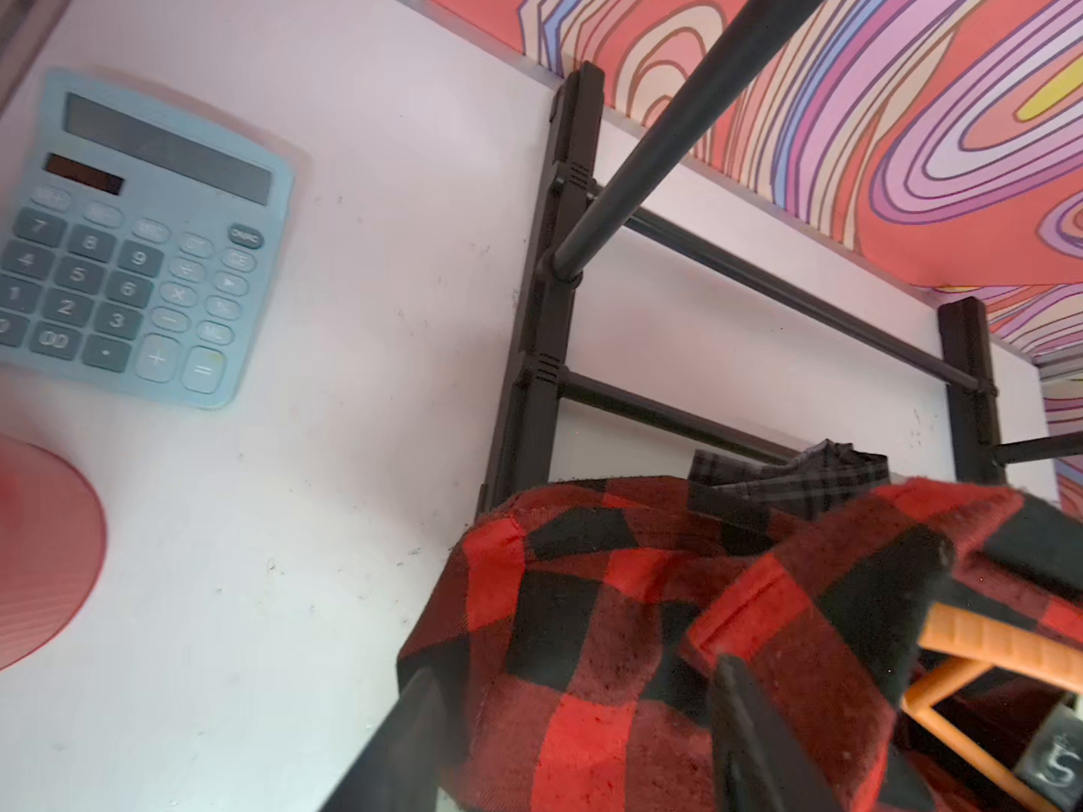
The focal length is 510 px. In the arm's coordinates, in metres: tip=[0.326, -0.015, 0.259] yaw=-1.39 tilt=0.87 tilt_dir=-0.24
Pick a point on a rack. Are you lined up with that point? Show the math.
Rack: pixel (535, 319)
Where the gripper would land, going straight down: (424, 642)
Gap right in the picture ≈ 0.083 m
Gap up in the picture ≈ 0.189 m
Picture right, in the arm's axes = (cos(yaw), sin(yaw)) = (cos(-1.39), sin(-1.39)) = (0.180, -0.984)
Picture up, in the arm's axes = (-sin(yaw), cos(yaw)) = (0.984, 0.180)
Move = gap right * picture right + gap up * picture up = 0.083 * (0.180, -0.984) + 0.189 * (0.984, 0.180) = (0.201, -0.048) m
Target = tip + move = (0.326, -0.015) + (0.201, -0.048) = (0.527, -0.063) m
Length of the move = sqrt(0.201^2 + (-0.048)^2) = 0.207 m
Lined up (within 0.02 m)? 0.207 >= 0.02, so no
